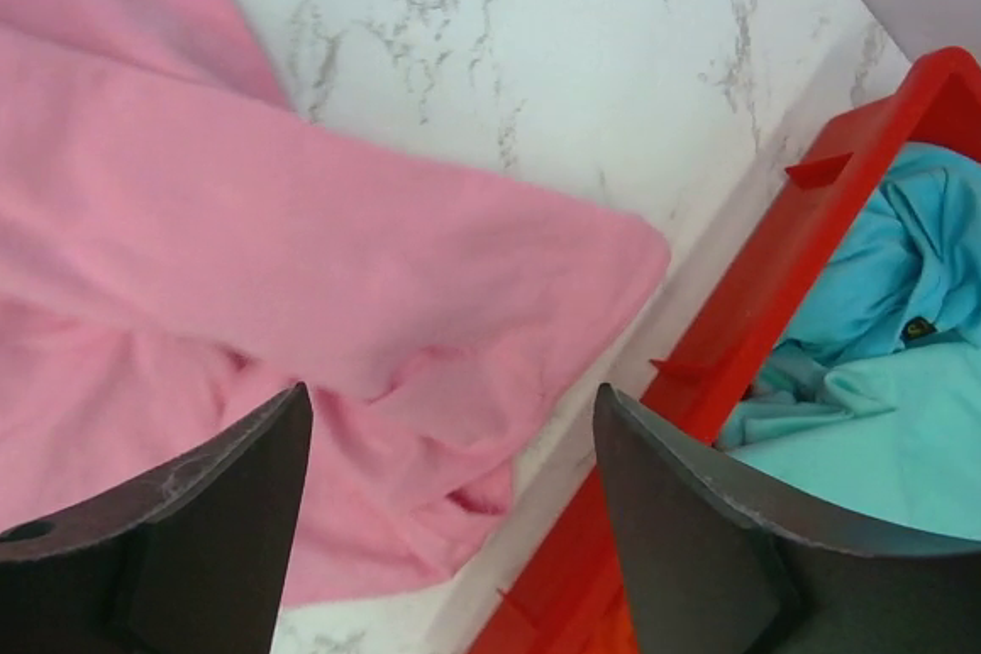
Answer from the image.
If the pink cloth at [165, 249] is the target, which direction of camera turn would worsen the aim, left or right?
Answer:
right
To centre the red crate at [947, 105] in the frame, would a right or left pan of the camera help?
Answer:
right
